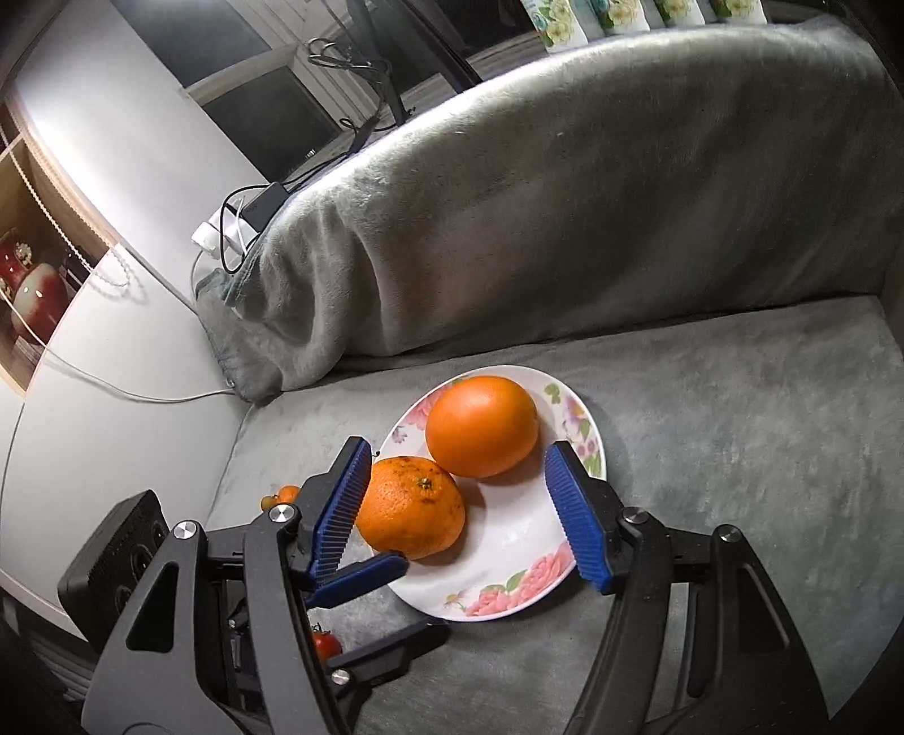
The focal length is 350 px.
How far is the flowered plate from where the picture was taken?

Roughly 18.6 cm.

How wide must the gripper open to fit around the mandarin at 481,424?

Roughly 7.0 cm.

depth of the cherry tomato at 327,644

Roughly 19.0 cm.

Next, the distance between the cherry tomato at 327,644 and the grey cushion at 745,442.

Roughly 32.7 cm.

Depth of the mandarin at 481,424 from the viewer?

Roughly 19.3 cm.

